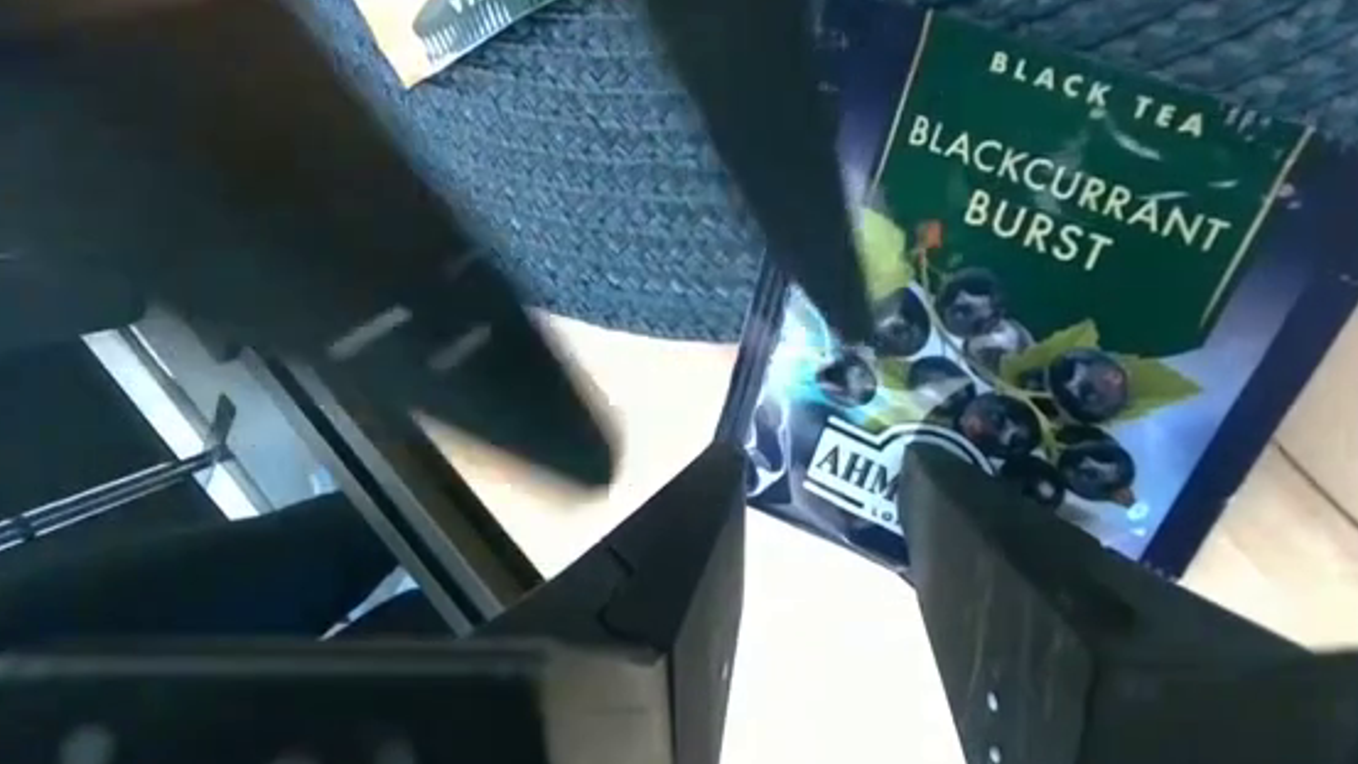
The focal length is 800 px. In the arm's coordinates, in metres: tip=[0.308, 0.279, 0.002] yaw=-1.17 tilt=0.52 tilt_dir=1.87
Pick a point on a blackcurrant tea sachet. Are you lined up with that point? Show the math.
Blackcurrant tea sachet: at (1059, 298)
Where the gripper would land: (847, 466)
Offset right in the image ≈ 0.024 m
Offset up in the image ≈ 0.027 m
Image right, in the arm's axes = (cos(yaw), sin(yaw)) = (cos(-1.17), sin(-1.17)) = (0.390, -0.921)
Image up, in the arm's axes = (-sin(yaw), cos(yaw)) = (0.921, 0.390)
Move = offset right × image right + offset up × image up = 0.024 × (0.390, -0.921) + 0.027 × (0.921, 0.390) = (0.034, -0.012) m
Goal = tip + move = (0.308, 0.279) + (0.034, -0.012) = (0.342, 0.267) m
Length of the move = √(0.034² + (-0.012)²) = 0.036 m
Lined up (within 0.02 m)? 0.036 ≥ 0.02, so no
